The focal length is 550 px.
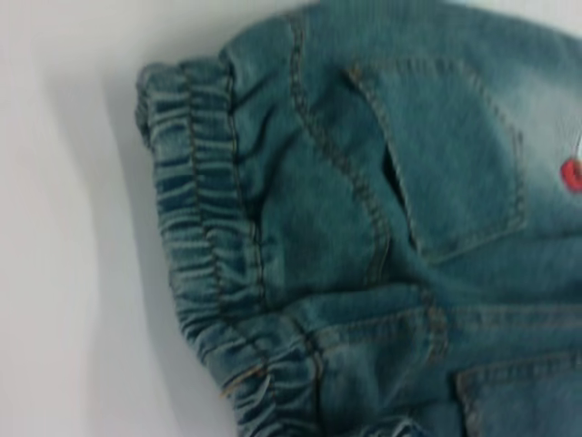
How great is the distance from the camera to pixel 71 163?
0.716 ft

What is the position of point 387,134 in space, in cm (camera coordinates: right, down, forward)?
(5.5, -4.7, 30.0)

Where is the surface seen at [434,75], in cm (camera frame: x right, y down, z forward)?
(9.3, -9.1, 34.7)

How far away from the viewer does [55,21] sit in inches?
9.24

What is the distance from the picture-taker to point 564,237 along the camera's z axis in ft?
1.168

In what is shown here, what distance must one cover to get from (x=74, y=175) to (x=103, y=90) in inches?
1.62

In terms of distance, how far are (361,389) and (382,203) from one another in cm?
8.6

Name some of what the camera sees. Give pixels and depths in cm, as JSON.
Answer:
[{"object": "gathered waistband", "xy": [195, 238], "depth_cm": 22.3}, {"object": "back pocket", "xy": [454, 155], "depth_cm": 33.9}]

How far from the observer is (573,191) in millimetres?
391

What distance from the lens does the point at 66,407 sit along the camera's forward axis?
191 millimetres

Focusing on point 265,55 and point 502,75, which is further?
point 502,75

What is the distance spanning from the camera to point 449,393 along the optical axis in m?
0.278

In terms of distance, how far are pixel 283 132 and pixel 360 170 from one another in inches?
1.65

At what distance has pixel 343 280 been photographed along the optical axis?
0.250m

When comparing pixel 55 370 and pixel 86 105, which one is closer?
pixel 55 370

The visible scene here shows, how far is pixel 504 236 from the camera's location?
1.103 ft

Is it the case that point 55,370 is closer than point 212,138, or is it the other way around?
point 55,370

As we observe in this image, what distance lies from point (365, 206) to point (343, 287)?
39mm
